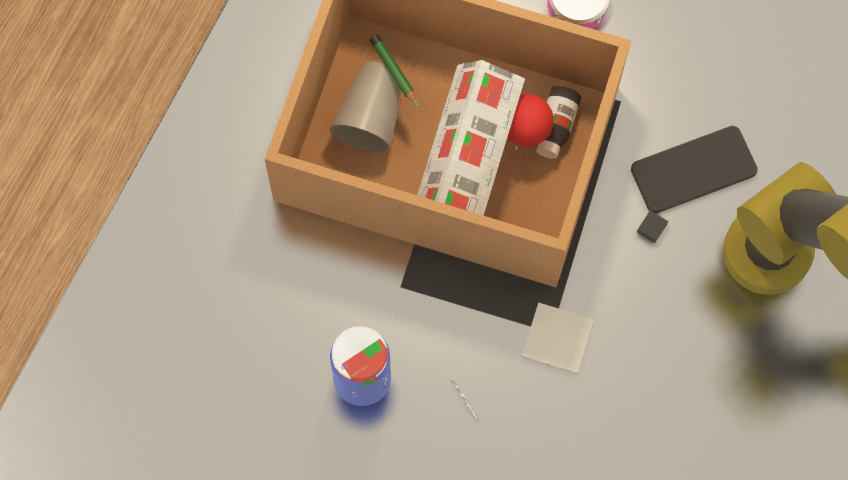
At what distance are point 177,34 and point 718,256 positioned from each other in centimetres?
142.4

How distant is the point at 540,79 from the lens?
279.3 centimetres

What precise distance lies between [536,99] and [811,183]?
15.28 inches

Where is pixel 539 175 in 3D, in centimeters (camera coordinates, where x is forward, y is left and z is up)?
(275.2, -15.7, 8.8)

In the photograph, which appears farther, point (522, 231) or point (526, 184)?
point (526, 184)

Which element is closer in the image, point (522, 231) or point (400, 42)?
point (522, 231)

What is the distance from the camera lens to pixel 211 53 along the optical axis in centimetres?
280.5

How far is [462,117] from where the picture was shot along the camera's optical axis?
262.9cm

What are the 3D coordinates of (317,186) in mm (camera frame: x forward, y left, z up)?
(2619, 138, 69)

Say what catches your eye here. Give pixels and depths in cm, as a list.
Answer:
- block (652, 226): 272.0 cm
- jar (361, 366): 252.9 cm

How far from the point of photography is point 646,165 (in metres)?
2.752

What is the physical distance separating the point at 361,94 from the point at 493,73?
18.5cm

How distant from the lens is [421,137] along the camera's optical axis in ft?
9.078

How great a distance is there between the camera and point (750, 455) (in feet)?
8.675

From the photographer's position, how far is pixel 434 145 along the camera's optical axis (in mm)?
2677

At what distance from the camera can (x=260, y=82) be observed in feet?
9.162

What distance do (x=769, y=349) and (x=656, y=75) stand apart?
413 mm
